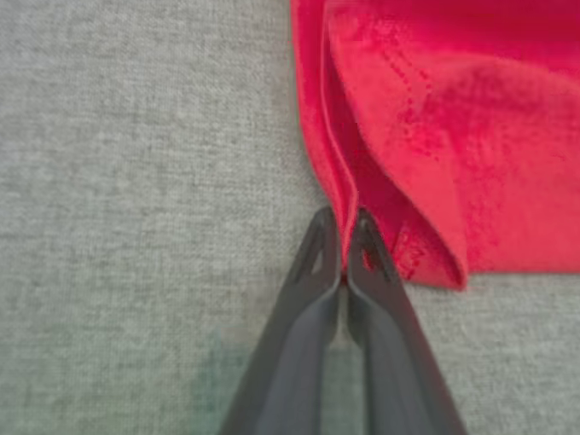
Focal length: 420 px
- depth of the spot at (564, 244): 3.9 in.
- the spot at (19, 13) range from camera: 4.1 in.
- camera depth of the spot at (114, 227): 3.6 in.
- straight-line distance the spot at (106, 338) to the spot at (185, 408): 0.8 in.
- distant one of the spot at (185, 408), the spot at (305, 414): The spot at (185, 408).
